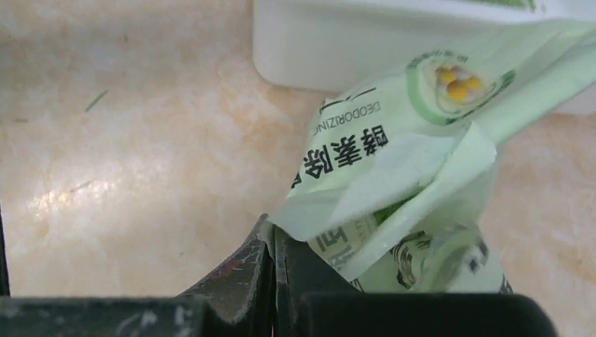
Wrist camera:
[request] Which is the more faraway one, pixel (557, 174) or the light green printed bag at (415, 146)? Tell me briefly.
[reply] That's pixel (557, 174).
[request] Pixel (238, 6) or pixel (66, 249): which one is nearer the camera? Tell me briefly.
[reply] I'd say pixel (66, 249).
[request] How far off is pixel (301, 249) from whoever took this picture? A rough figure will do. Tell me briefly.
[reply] Maybe 108mm.
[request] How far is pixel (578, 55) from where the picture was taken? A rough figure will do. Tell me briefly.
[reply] Roughly 141mm from the viewpoint.
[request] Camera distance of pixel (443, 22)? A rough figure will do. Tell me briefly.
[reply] That's 268mm.
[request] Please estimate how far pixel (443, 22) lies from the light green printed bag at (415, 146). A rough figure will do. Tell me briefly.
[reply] Somewhere around 172mm.
